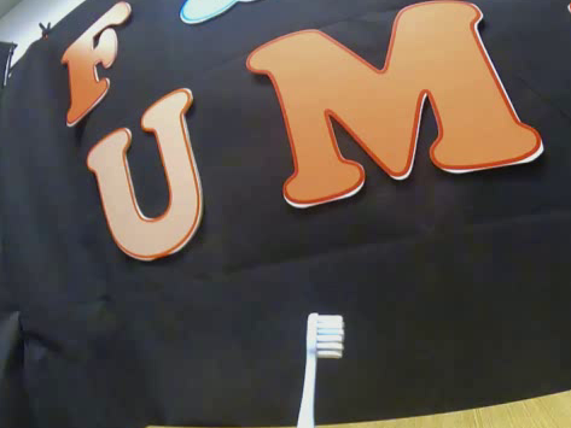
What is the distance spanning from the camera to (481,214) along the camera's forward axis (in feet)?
1.51

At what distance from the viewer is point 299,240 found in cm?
57.4

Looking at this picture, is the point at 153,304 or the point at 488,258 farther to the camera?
the point at 153,304

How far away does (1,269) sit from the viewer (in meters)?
0.77

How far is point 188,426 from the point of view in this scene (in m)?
0.69

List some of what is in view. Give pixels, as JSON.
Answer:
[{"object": "white toothbrush", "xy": [312, 400]}]

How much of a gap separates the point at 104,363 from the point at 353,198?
0.63 m

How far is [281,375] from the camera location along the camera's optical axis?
0.60m

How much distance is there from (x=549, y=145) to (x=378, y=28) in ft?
0.99

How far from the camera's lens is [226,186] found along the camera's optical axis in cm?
62.6

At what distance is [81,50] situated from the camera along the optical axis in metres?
0.82

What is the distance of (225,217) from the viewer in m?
0.63

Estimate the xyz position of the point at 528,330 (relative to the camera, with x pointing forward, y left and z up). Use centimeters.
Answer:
(43.4, -33.6, -16.4)

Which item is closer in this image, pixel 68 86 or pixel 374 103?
pixel 374 103

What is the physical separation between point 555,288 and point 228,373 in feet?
1.86

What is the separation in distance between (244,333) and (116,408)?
381 mm

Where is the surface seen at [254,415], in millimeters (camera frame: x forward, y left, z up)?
(623, 63, -417)

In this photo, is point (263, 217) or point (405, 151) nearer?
point (405, 151)
